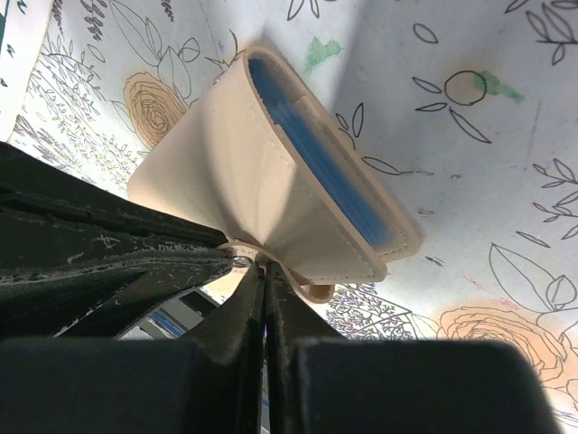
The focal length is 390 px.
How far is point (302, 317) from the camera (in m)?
0.091
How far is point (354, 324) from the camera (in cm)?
16.6
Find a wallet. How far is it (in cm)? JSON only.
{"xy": [255, 171], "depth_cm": 11.4}
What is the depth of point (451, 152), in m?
0.095
